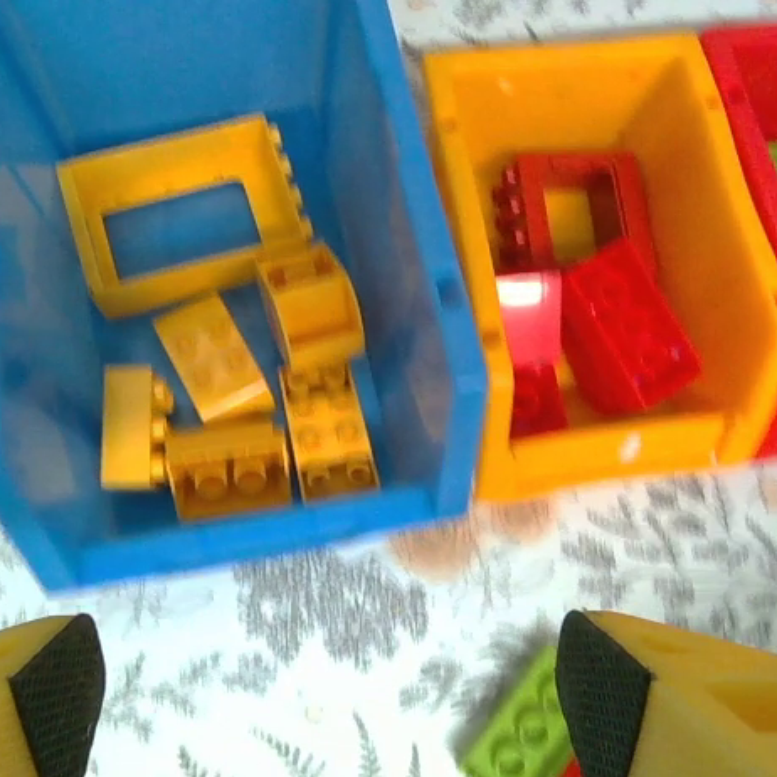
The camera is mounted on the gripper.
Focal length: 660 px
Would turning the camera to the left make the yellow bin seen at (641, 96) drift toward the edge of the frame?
yes
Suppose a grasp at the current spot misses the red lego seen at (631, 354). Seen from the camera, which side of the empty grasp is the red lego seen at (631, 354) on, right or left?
right
